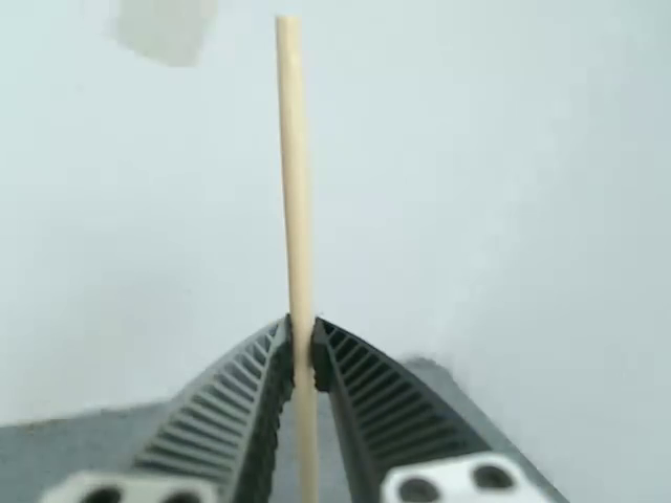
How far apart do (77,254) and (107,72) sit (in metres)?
0.150

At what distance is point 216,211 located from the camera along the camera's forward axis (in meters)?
0.436

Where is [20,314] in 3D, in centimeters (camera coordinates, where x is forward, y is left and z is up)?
(39.0, 25.7, -5.1)

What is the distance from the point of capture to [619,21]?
1.811 ft

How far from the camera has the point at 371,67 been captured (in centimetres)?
42.9

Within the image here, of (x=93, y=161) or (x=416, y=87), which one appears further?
(x=416, y=87)

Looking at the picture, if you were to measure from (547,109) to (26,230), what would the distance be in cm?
58.2

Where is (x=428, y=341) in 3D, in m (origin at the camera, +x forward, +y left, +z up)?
(0.785, -0.157, -0.145)

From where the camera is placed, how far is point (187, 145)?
385 mm

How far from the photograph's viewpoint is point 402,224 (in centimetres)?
57.9

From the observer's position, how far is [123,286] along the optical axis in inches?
16.83

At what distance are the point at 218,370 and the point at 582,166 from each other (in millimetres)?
615

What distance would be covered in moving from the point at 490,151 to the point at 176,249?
0.389 m

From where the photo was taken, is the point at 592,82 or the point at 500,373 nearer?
the point at 592,82

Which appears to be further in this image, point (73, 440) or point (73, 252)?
point (73, 440)

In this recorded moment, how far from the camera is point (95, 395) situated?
0.471 m

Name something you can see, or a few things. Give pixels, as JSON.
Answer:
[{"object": "chopstick", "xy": [295, 209]}]

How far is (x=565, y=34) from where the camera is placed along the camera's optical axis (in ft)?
1.750
